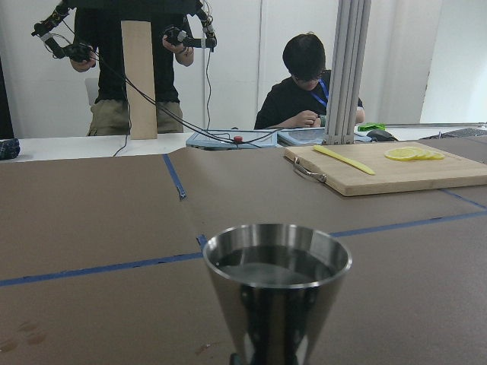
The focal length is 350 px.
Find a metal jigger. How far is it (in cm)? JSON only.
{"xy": [276, 274], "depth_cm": 19.2}
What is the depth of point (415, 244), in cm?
39.7
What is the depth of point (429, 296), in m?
0.31
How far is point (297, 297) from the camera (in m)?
0.15
